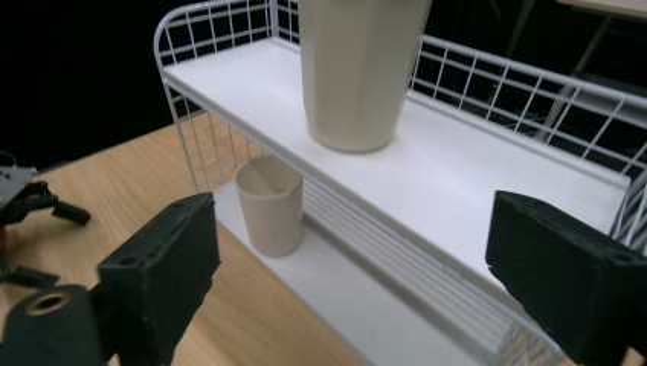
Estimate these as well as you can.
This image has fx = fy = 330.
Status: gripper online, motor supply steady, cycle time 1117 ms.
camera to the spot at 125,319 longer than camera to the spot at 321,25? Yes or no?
No.

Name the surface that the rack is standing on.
It stands on a light wood-grain surface.

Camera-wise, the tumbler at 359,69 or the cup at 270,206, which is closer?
The tumbler.

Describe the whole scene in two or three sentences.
A white two-level rack with wire mesh sides stands on a light wood-grain surface. An off-white container sits on its upper shelf and a smaller off-white cup sits on the lower level. Dark gripper fingers reach in from both sides, and the background is mostly black.

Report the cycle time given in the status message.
1117 ms

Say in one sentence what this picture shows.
A gripper's view of a white wire rack holding two off-white, cup-like containers, one on each level.

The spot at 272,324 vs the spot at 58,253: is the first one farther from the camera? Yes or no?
No.

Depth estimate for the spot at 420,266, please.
38.8 centimetres.

